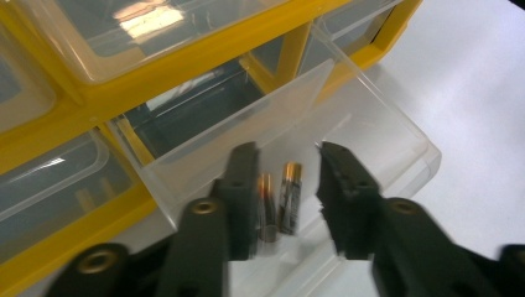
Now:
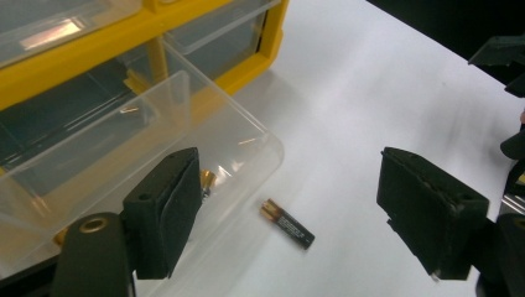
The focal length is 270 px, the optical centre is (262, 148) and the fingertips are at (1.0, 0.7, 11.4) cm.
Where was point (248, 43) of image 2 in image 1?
[362, 34]
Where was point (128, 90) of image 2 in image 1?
[243, 71]
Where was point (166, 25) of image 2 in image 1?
[323, 8]
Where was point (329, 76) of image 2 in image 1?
[442, 76]
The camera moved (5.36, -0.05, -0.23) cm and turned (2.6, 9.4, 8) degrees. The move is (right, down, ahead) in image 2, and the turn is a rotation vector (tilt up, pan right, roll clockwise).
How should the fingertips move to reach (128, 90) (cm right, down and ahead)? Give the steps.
Same point in image 1: (243, 71)
Lens distortion: small
With the camera's turn undone = (243, 71) rotated by (-2.6, -9.4, -8) degrees = (188, 89)
Disparity in x = 188 - 128 = 60 px
Pixels from centre = 188 - 262 = -74 px
Depth = (focal length * move right - pixels from centre * move ahead) / disparity = (270 * 5.36 - (-74) * (-0.23)) / 60 = (1447.2 - 17.02) / 60 = 1430.18 / 60 = 23.8 cm
Right of the camera ~ -12.0 cm
Down from the camera ~ -5.1 cm
Offset = (right, down, depth) - fingertips = (-12.0, -5.1, 23.8) - (1.0, 0.7, 11.4) = (-13.0, -5.8, 12.4) cm
Between the fingers? no
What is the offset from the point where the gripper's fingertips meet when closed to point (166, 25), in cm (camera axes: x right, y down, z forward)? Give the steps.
Same point in image 1: (323, 8)
Lens distortion: small
With the camera's turn undone = (323, 8) rotated by (-2.6, -9.4, -8) degrees = (259, 22)
Disparity in x = 259 - 166 = 93 px
Pixels from centre = 259 - 262 = -3 px
Depth = (focal length * move right - pixels from centre * move ahead) / disparity = (270 * 5.36 - (-3) * (-0.23)) / 93 = (1447.2 - 0.69) / 93 = 1446.51 / 93 = 15.6 cm
Right of the camera = (x - centre x) * depth / focal length = (166 - 262) * 15.6 / 270 = -5.5 cm
Down from the camera = (y - centre y) * depth / focal length = (25 - 148) * 15.6 / 270 = -7.1 cm
Offset = (right, down, depth) - fingertips = (-5.5, -7.1, 15.6) - (1.0, 0.7, 11.4) = (-6.5, -7.8, 4.2) cm
Between the fingers? no
